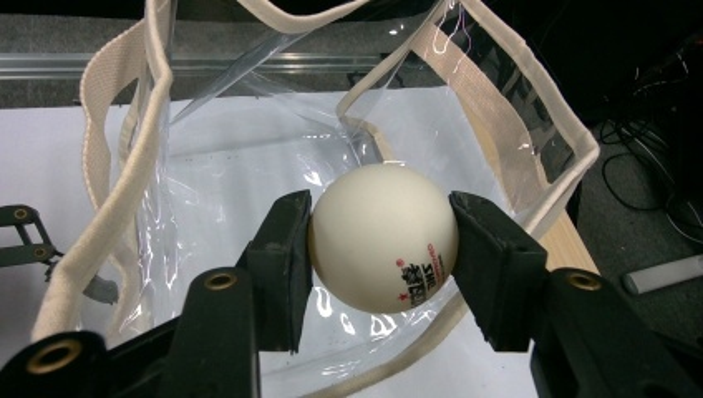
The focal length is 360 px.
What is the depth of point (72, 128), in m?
0.315
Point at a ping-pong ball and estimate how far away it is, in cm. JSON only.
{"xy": [383, 231], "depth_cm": 8.2}
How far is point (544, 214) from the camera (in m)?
0.134
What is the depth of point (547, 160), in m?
0.200
